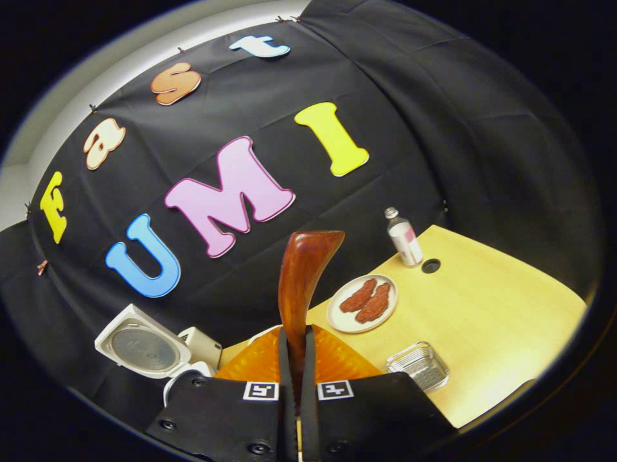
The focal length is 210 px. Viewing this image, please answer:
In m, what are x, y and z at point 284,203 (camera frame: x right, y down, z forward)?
(-0.073, -0.097, 0.620)

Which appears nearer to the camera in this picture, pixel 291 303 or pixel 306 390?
pixel 306 390

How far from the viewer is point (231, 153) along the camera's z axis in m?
0.56

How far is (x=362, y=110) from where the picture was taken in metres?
0.59

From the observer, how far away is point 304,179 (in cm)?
61.4

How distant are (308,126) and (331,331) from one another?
68.8 centimetres

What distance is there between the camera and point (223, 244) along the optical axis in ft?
2.03

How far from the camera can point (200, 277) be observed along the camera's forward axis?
0.62 m

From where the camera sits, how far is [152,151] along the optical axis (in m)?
0.50

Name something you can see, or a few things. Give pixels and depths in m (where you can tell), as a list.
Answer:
- small bottle (404, 236): 0.473 m
- table (493, 301)
- cooker lid (143, 346): 0.300 m
- wire chopstick holder (418, 366)
- spoon (301, 276): 0.104 m

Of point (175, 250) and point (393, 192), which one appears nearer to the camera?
point (175, 250)

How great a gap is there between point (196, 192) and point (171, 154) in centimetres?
18.0

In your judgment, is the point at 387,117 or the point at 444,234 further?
the point at 387,117

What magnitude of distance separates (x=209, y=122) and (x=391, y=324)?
82.9 cm

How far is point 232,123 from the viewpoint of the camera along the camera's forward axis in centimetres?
53.8

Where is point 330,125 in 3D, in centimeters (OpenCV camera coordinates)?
(7.8, -39.1, 58.8)

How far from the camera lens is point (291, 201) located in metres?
0.62

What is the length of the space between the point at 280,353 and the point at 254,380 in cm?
2.7
